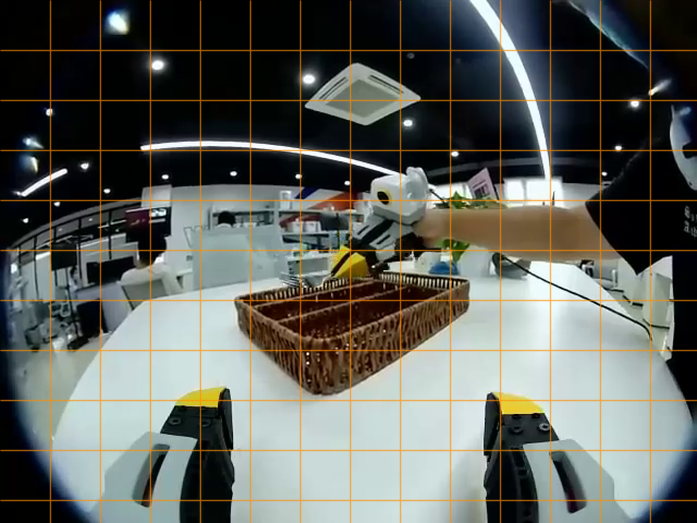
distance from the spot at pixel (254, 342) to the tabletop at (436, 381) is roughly twenty-four centimetres
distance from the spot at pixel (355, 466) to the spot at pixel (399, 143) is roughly three hundred ninety-eight centimetres
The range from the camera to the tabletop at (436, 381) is nineteen centimetres.
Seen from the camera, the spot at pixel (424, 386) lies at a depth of nineteen centimetres.
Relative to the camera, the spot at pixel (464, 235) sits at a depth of thirty-five centimetres.
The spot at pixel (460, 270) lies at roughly eighty-two centimetres from the camera.
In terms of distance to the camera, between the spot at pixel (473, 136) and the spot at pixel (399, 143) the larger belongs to the spot at pixel (399, 143).
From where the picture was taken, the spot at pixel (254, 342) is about twenty-eight centimetres away.
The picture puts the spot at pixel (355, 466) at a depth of ten centimetres.
